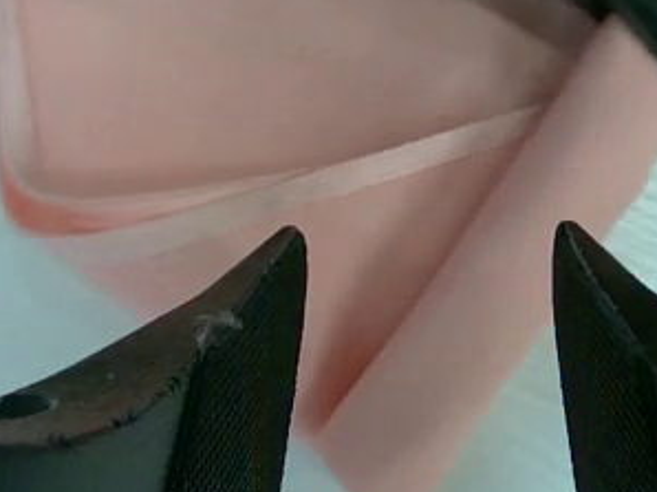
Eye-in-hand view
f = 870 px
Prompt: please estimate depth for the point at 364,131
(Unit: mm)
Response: 230 mm

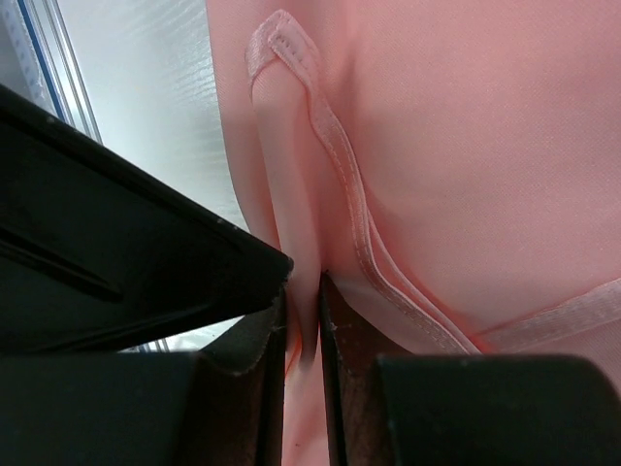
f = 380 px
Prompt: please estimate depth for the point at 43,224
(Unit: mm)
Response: 70 mm

